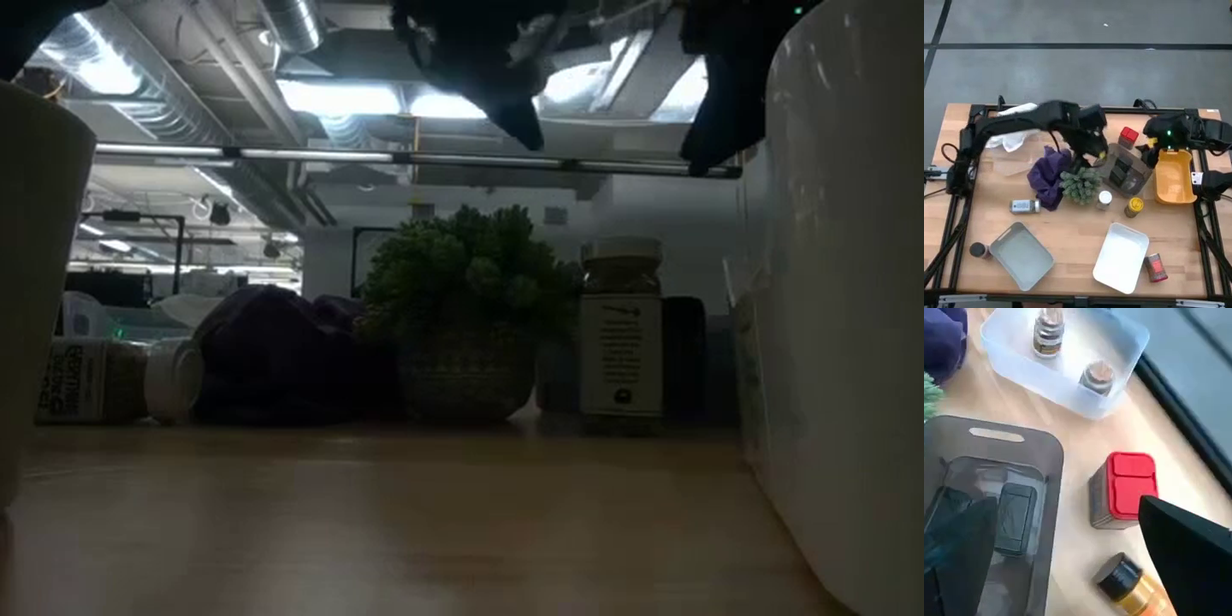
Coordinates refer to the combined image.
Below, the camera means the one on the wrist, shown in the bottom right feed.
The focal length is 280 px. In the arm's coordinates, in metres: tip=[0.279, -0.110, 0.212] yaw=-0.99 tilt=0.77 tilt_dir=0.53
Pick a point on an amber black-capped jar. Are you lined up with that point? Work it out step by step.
Amber black-capped jar: at (1126, 583)
Spot straight below the gripper: (1046, 548)
Offset right in the image ≈ 0.080 m
Offset up in the image ≈ -0.027 m
Image right, in the arm's axes = (cos(yaw), sin(yaw)) = (cos(-0.99), sin(-0.99)) = (0.549, -0.836)
Image up, in the arm's axes = (-sin(yaw), cos(yaw)) = (0.836, 0.549)
Move = offset right * image right + offset up * image up = 0.080 * (0.549, -0.836) + (-0.027) * (0.836, 0.549) = (0.021, -0.082) m
Goal = tip + move = (0.279, -0.110) + (0.021, -0.082) = (0.300, -0.192) m
Distance to move = sqrt(0.021^2 + (-0.082)^2) = 0.085 m
Lined up (within 0.02 m)? 0.085 >= 0.02, so no
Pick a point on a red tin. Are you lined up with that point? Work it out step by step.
Red tin: at (1123, 489)
Spot straight below the gripper: (1046, 548)
Offset right in the image ≈ 0.073 m
Offset up in the image ≈ 0.054 m
Image right, in the arm's axes = (cos(yaw), sin(yaw)) = (cos(-0.99), sin(-0.99)) = (0.549, -0.836)
Image up, in the arm's axes = (-sin(yaw), cos(yaw)) = (0.836, 0.549)
Move = offset right * image right + offset up * image up = 0.073 * (0.549, -0.836) + 0.054 * (0.836, 0.549) = (0.085, -0.031) m
Goal = tip + move = (0.279, -0.110) + (0.085, -0.031) = (0.364, -0.141) m
Distance to move = sqrt(0.085^2 + (-0.031)^2) = 0.090 m
Lined up (within 0.02 m)? 0.090 >= 0.02, so no
